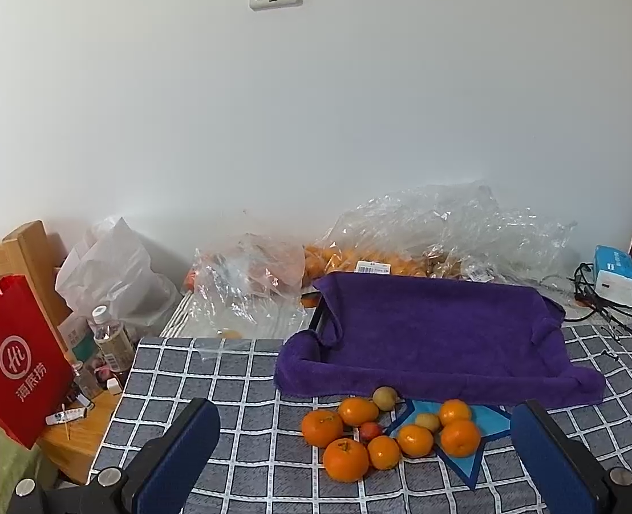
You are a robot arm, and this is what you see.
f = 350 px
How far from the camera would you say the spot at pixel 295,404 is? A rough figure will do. About 36 centimetres.
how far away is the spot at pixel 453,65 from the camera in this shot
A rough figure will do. About 50 centimetres.
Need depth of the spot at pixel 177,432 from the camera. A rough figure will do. About 8 centimetres.
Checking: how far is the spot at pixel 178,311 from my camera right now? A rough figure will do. About 55 centimetres.
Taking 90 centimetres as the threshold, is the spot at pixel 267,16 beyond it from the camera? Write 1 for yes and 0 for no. 0
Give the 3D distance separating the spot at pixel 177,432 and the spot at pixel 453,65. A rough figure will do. About 62 centimetres.
